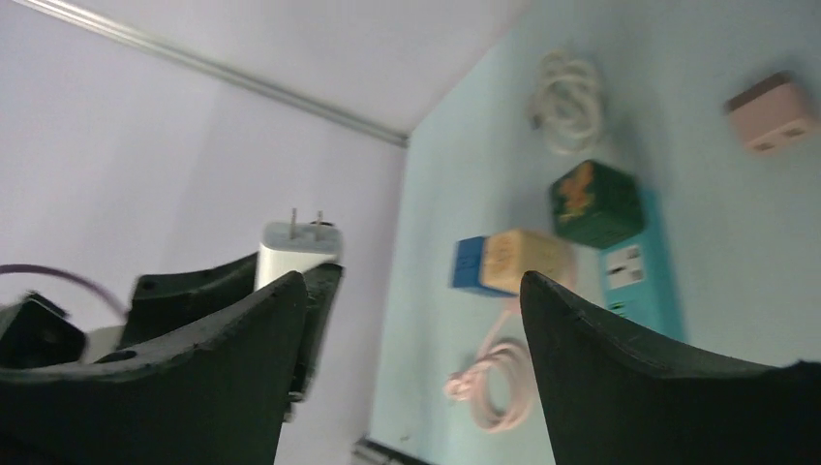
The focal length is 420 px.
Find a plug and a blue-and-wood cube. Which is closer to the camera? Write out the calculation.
Plug: pixel (295, 250), depth ≈ 20.3 cm
Blue-and-wood cube: pixel (513, 263), depth ≈ 40.4 cm
Comparison: 20.3 < 40.4
Answer: plug
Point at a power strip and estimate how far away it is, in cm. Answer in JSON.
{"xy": [639, 275], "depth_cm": 34.3}
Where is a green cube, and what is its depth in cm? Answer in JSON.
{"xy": [594, 203], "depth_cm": 32.7}
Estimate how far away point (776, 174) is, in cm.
29.8
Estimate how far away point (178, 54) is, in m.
0.890
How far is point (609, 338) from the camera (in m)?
0.087
